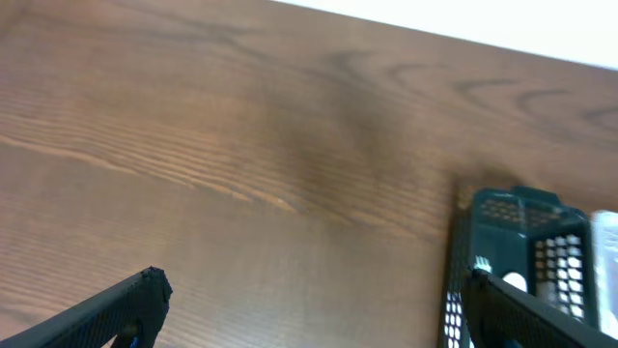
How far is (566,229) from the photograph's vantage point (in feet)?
1.144

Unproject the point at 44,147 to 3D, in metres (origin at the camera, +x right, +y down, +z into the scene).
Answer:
(-0.360, -0.037, 0.419)

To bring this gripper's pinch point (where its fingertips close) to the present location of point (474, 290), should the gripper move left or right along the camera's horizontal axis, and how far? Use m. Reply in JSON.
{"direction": "right", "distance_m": 0.047}

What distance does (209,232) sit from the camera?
0.392 m

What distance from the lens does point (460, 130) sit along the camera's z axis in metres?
0.456

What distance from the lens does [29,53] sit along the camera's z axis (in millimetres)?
468

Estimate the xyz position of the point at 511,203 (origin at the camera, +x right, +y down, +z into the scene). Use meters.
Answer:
(0.223, 0.032, 0.348)

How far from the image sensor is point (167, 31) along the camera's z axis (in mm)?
492

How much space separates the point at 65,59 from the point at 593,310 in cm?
73.3

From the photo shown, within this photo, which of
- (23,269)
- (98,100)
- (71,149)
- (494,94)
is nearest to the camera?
(23,269)

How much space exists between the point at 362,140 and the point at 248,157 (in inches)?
6.31

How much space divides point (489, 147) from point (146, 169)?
0.478 metres

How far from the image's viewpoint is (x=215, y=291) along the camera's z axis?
37.0cm

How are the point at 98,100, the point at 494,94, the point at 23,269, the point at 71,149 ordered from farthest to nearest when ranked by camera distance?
the point at 494,94, the point at 98,100, the point at 71,149, the point at 23,269

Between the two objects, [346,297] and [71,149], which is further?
[71,149]

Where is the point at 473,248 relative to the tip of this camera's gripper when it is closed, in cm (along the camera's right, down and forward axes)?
(16.7, 4.2, 22.4)

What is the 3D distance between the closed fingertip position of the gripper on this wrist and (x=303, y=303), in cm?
30.0

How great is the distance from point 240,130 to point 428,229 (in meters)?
0.286

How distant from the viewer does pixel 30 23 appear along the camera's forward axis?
48.6 cm

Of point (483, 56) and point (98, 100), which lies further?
point (483, 56)

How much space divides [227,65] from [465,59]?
376 mm

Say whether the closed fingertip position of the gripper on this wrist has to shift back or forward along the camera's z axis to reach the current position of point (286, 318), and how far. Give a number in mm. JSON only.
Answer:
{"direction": "forward", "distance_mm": 269}

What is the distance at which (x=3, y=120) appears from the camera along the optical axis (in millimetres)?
429

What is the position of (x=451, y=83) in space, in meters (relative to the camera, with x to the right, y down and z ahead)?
(0.216, -0.141, 0.483)

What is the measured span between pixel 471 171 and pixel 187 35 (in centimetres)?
47.4

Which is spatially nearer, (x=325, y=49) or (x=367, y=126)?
(x=367, y=126)

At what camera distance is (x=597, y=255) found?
318 mm
